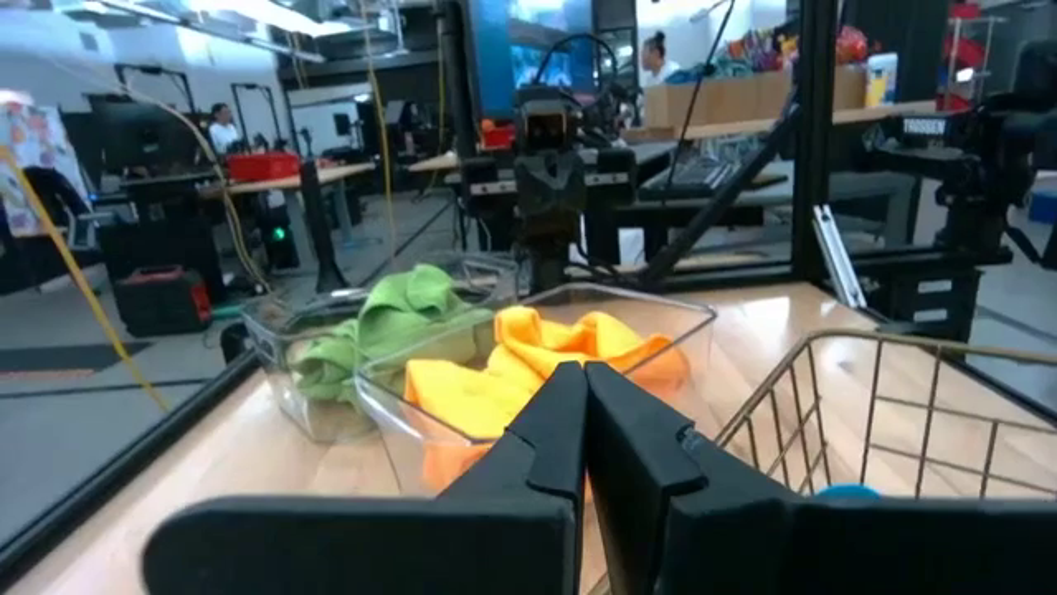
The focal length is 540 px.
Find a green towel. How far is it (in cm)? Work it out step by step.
Position in the image: (413, 311)
Edge pixels: (295, 364), (466, 304)
Size in the image = √((466 - 295)² + (364 - 304)²) = 181 px
Actual size ≈ 18.4 cm
Depth = focal length × actual size / size in the image = 540 × 18.4 / 181 = 54.9 cm
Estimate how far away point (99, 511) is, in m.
0.417
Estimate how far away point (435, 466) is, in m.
0.309
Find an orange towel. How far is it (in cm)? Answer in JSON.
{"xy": [474, 399], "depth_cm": 33.1}
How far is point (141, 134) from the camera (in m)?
3.812
